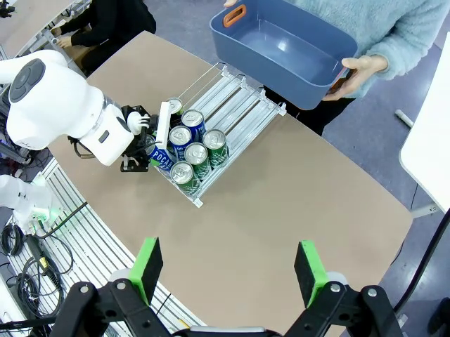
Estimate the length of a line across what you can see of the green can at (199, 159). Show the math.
True size ≈ 4.4 cm
Opposite edges: (191, 165), (208, 154)
Size in pixels = √((208 - 191)² + (165 - 154)²) = 20 px
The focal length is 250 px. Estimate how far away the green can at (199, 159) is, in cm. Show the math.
Distance = focal length · true size / size in pixels = 250 · 4.4 / 20 = 55.0 cm
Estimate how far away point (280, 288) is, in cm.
57.9
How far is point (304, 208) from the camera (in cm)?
63.6
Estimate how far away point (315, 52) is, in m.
0.52
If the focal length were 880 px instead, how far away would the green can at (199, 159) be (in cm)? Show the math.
Distance = focal length · true size / size in pixels = 880 · 4.4 / 20 = 193.6 cm
